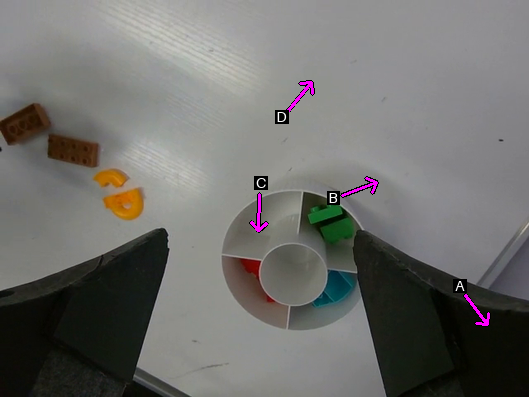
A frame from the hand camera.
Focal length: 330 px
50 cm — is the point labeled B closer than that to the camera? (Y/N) Y
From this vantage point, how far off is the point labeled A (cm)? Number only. 5.6
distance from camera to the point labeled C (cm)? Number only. 38.8
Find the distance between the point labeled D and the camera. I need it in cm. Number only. 36.7
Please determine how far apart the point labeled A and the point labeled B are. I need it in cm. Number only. 34.0
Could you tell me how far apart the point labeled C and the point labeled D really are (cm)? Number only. 18.2
